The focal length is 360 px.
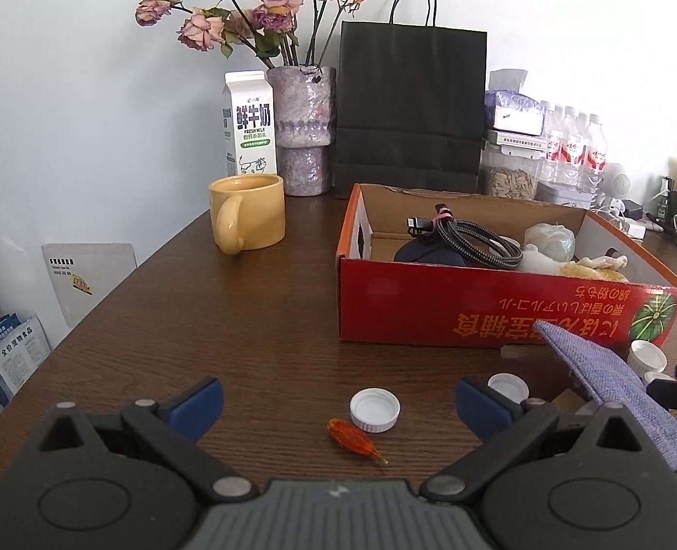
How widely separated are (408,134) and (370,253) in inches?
11.10

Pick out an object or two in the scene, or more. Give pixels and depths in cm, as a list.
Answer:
- dark brown wooden desk (196, 316): 31.3 cm
- small white plastic bottle cap (374, 409): 20.9 cm
- dried orange flower bud (352, 441): 18.5 cm
- yellow ceramic mug (248, 214): 41.5 cm

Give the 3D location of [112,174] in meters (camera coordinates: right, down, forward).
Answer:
(-0.586, -0.266, 0.791)

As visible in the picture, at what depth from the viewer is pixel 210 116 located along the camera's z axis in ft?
2.34

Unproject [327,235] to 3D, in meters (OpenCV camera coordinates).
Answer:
(-0.015, -0.052, 0.485)

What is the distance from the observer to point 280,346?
0.911 ft

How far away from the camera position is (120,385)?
22.9cm

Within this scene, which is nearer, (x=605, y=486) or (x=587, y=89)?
(x=605, y=486)

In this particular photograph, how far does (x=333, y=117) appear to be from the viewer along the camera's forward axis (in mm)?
612

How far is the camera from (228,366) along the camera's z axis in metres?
0.26

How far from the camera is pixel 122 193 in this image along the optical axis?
0.81 metres

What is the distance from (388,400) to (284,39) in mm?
574

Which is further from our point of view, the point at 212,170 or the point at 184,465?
the point at 212,170

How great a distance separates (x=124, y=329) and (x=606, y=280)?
16.19 inches

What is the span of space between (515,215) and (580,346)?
0.27 m

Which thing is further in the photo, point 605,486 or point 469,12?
point 469,12

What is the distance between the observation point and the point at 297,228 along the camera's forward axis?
1.674 ft

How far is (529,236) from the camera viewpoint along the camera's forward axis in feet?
1.27
